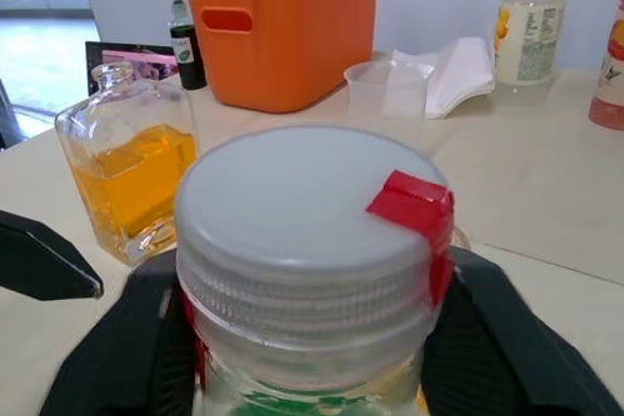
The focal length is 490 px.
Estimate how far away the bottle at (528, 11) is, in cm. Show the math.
Real span ≈ 6.4 cm
Endpoints: (500, 6), (562, 18)
Span in the image = √((562 − 500)² + (18 − 6)²) = 63 px
Depth = focal length × real span ÷ span in the image = 490 × 6.4 ÷ 63 = 49.8 cm
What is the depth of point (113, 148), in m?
0.341
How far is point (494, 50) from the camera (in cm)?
53.4
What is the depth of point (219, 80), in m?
0.626
